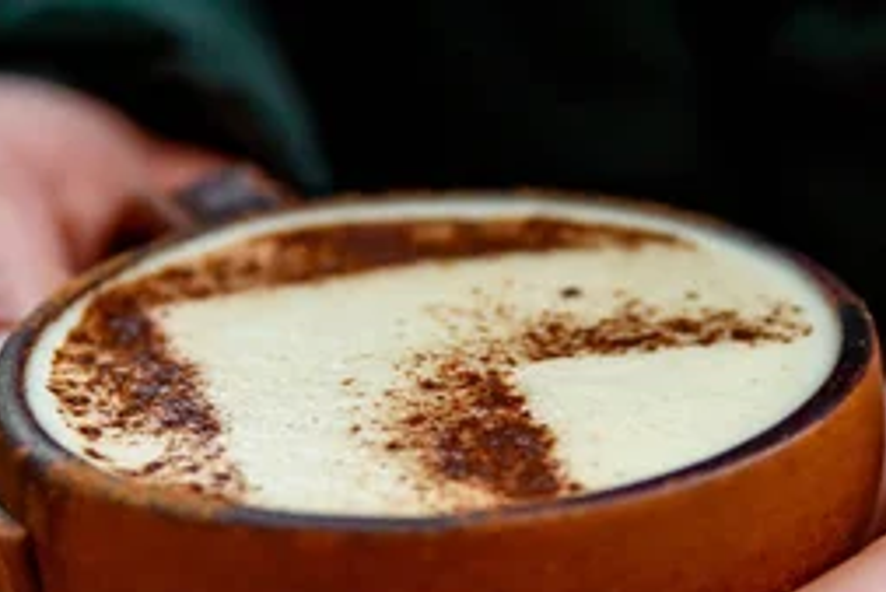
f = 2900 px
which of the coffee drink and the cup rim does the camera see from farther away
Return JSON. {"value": "coffee drink"}
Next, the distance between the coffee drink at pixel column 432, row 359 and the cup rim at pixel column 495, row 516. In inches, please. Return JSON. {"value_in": 2.2}
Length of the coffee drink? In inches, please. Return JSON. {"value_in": 4.1}
